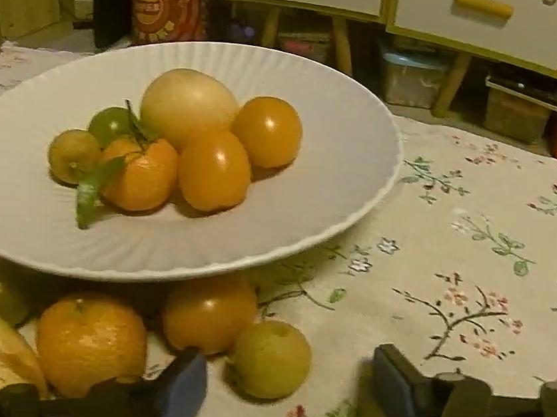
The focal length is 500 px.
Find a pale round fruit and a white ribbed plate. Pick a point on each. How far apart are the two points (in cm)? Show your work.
Pale round fruit: pixel (272, 350), depth: about 15.1 cm
White ribbed plate: pixel (1, 195), depth: about 18.8 cm
Gap across the image: about 13.1 cm
Depth gap = 18.8 - 15.1 = 3.7 cm
Straight-line distance = sqrt(gap across the image^2 + depth gap^2) = sqrt(13.1^2 + 3.7^2) = 13.6 cm
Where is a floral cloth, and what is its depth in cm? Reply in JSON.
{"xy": [509, 267], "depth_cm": 21.2}
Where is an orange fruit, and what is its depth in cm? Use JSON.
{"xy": [90, 336], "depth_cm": 14.2}
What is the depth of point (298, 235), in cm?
16.5
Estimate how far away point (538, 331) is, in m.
0.183
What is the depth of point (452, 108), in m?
1.101
